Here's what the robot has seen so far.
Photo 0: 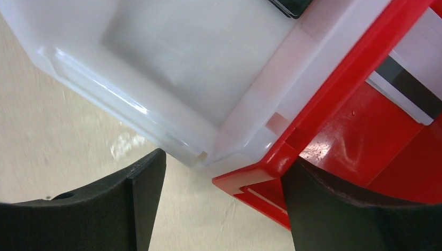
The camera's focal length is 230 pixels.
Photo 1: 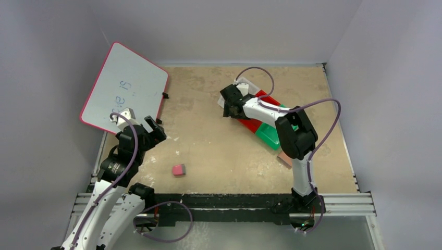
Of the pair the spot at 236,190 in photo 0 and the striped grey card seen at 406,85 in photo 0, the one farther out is the striped grey card seen at 406,85 in photo 0.
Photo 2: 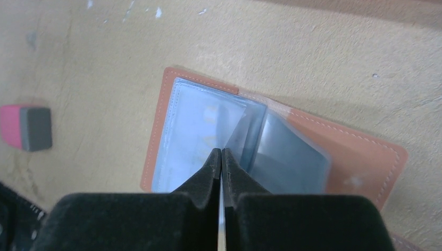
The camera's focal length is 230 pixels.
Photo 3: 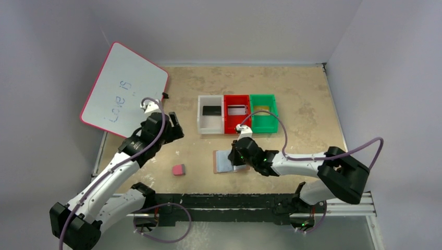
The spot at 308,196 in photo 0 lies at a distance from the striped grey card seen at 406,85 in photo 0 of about 126 mm.
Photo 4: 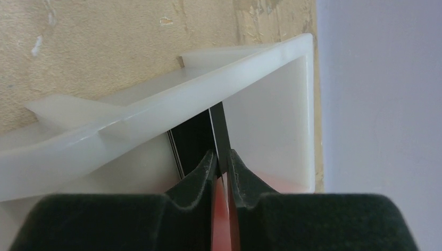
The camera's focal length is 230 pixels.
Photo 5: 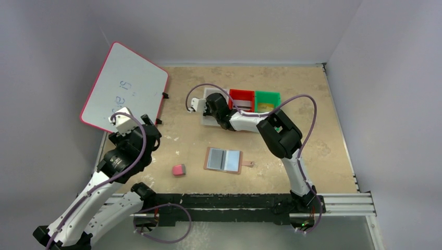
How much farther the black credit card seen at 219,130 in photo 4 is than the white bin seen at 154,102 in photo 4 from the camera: 69 mm.
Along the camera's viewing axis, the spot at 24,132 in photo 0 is 171 mm out.
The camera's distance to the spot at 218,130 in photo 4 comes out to 143 mm.
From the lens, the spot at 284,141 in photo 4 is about 170 mm away.
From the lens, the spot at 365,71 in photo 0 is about 81 mm away.
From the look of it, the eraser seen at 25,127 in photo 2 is 219 mm from the camera.
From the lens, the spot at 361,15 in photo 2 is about 128 mm away.
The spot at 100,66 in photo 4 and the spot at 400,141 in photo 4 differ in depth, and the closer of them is the spot at 100,66 in photo 4.
